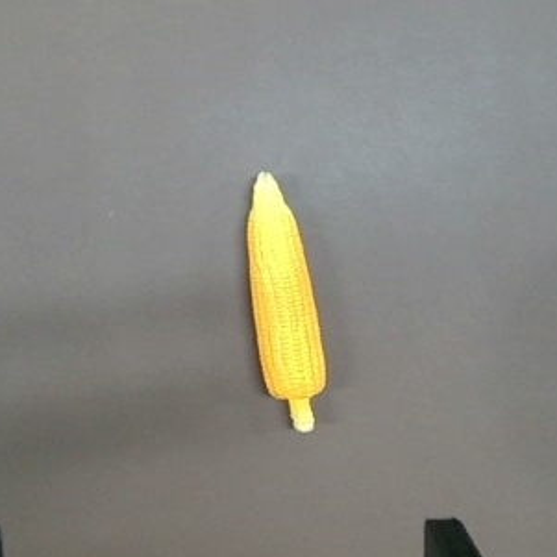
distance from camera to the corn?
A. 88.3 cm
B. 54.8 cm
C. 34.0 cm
B. 54.8 cm
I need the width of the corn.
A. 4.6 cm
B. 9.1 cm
A. 4.6 cm
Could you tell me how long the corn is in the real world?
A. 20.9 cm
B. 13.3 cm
A. 20.9 cm
